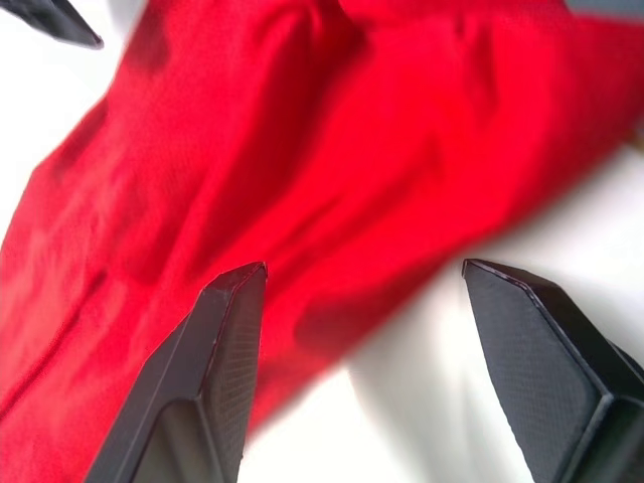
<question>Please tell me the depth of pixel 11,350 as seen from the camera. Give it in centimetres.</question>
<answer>18.4 cm</answer>
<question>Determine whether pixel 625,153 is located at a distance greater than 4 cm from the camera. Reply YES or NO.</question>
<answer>YES</answer>
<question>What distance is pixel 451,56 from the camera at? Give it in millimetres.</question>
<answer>103 mm</answer>
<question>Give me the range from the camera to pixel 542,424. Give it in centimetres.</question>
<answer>6.9 cm</answer>
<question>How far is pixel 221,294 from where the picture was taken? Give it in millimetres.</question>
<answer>76 mm</answer>
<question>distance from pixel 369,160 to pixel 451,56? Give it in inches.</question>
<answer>1.3 in</answer>
